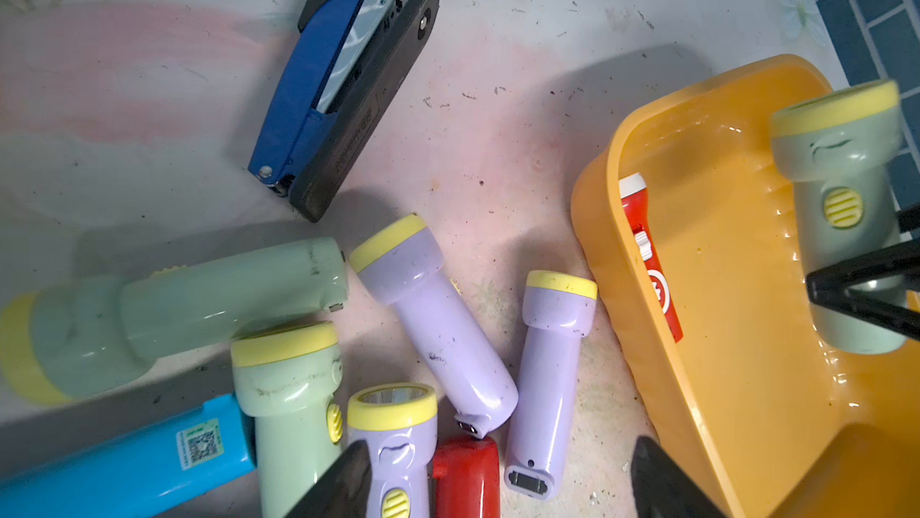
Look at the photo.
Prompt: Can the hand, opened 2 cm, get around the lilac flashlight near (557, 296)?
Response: no

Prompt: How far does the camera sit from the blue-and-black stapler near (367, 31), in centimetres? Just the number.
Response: 21.5

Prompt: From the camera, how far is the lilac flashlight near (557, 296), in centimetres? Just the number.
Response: 21.6

